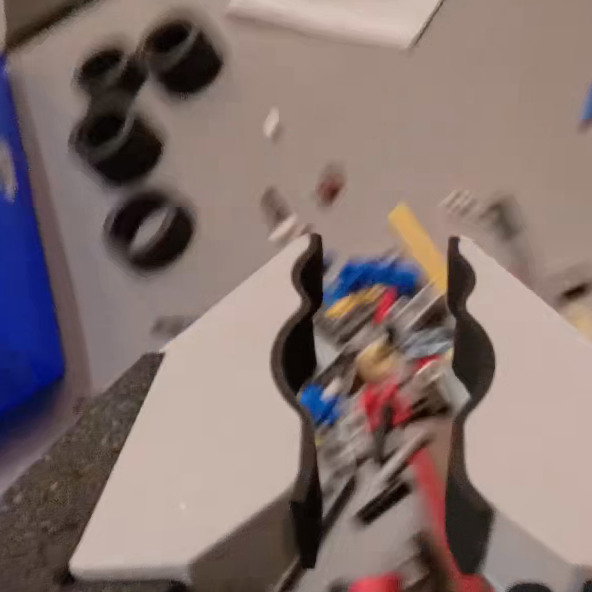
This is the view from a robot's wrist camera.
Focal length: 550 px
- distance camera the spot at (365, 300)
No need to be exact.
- around 9in
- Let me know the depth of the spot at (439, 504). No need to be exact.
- around 7in
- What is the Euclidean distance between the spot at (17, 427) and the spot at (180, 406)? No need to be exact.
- around 9in
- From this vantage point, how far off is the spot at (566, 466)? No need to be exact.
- around 3in
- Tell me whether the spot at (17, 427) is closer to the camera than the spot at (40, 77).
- yes
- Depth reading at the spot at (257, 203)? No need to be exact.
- around 11in
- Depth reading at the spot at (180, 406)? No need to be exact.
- around 3in
